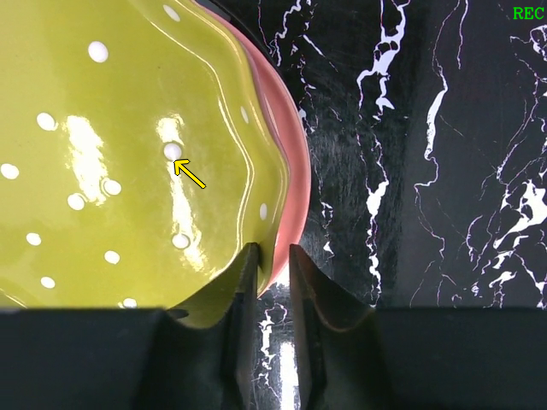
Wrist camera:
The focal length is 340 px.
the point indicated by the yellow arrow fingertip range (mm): 57
